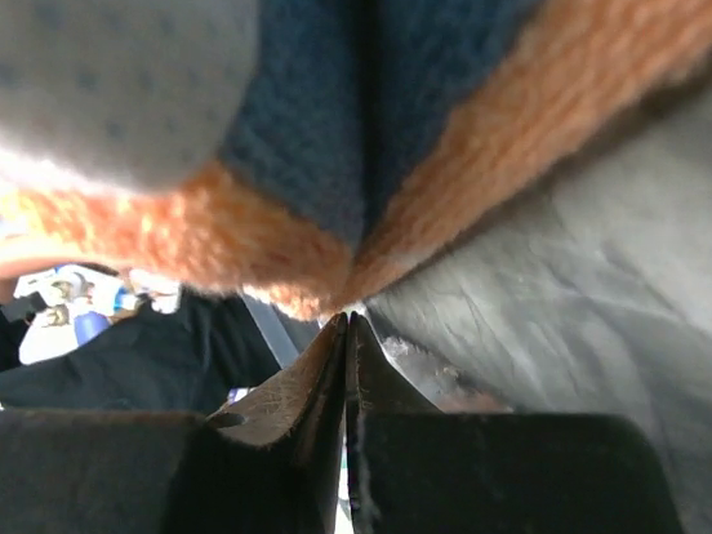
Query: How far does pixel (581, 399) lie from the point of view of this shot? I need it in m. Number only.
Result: 0.069
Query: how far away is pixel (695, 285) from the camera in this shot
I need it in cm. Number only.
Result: 4.3
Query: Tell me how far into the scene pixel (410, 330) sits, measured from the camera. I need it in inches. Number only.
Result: 4.9
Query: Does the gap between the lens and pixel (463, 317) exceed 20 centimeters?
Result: No.
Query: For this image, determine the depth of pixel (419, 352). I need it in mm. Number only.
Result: 126
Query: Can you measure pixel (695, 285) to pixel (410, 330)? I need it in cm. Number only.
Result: 8.4
